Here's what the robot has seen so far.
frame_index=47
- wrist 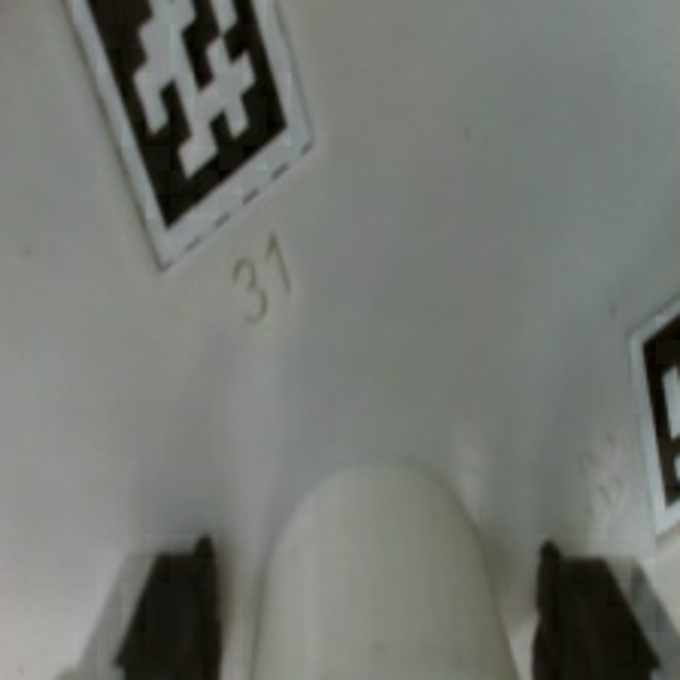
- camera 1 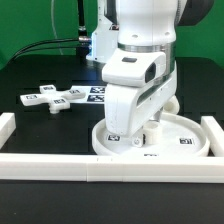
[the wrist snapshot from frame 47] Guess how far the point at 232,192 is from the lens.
Around 7cm.
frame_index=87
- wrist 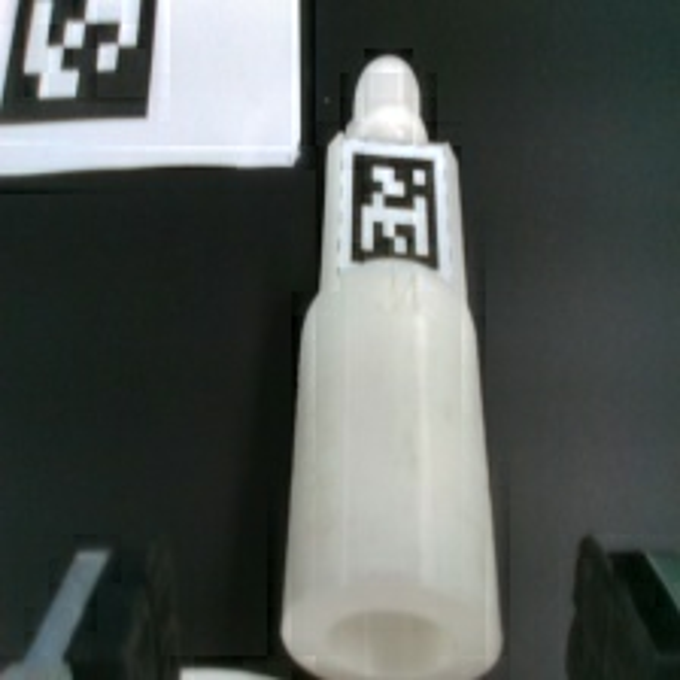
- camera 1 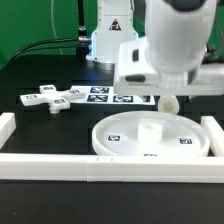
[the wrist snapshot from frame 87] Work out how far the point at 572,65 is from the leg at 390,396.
Around 12cm.
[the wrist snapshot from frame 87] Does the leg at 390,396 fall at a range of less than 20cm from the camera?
Yes.
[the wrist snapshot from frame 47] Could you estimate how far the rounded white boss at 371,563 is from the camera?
Around 6cm.
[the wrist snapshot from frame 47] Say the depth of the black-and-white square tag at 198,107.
Around 7cm.
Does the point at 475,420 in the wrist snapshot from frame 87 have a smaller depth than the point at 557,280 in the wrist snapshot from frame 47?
No.
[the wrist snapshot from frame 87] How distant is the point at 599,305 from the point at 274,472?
Around 10cm.
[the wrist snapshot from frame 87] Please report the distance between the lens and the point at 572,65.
Around 17cm.
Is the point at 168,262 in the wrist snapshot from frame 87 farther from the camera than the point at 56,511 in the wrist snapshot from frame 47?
Yes.
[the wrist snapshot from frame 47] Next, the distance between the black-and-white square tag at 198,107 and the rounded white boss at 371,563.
Around 4cm.
